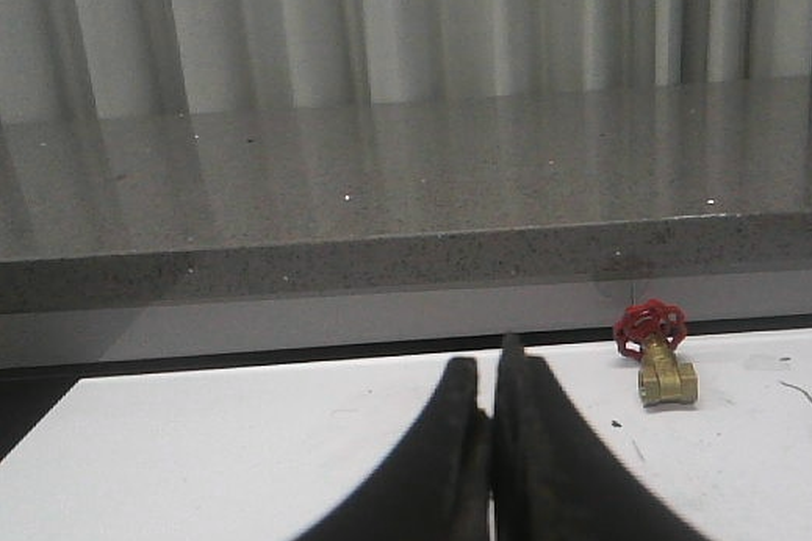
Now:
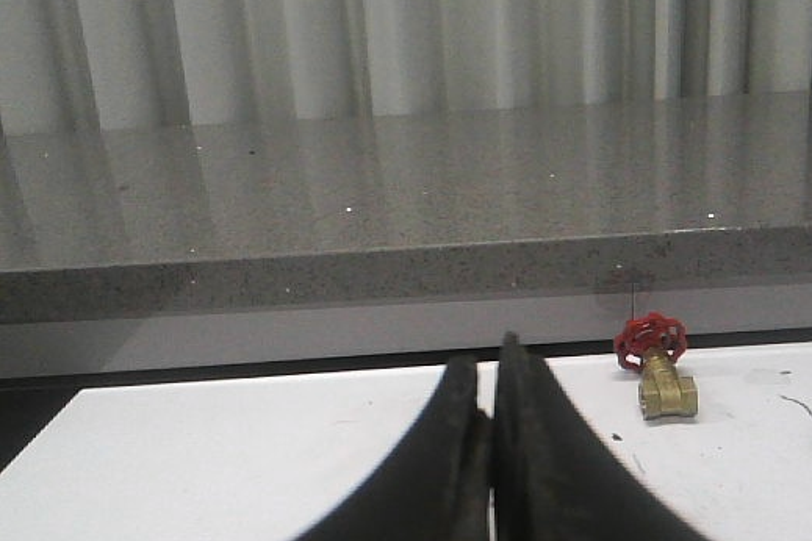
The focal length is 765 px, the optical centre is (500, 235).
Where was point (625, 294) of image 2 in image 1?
[624, 281]
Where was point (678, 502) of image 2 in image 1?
[677, 488]
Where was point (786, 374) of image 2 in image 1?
[785, 360]
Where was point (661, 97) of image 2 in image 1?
[661, 84]
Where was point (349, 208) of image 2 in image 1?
[347, 196]
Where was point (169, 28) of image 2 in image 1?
[166, 16]
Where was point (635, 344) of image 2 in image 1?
[635, 331]
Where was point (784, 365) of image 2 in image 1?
[784, 351]
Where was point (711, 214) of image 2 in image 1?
[710, 201]
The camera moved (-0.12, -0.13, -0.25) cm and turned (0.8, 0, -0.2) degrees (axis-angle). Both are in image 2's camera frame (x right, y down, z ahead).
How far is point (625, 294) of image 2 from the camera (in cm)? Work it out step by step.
Match in image 1: (624, 281)
Lens distortion: small
With the camera's turn undone = (624, 281) rotated by (-0.8, 0, 0.2) degrees = (624, 292)
Disparity in y = 292 − 294 = -2 px, too small to triangulate
Depth ≈ 58.4 cm
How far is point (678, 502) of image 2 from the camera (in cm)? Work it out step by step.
Match in image 1: (677, 488)
Lens distortion: small
With the camera's turn undone = (677, 488) rotated by (-0.8, 0, 0.2) degrees = (677, 501)
Disparity in x = 677 − 678 = -1 px, too small to triangulate
Depth ≈ 42.0 cm
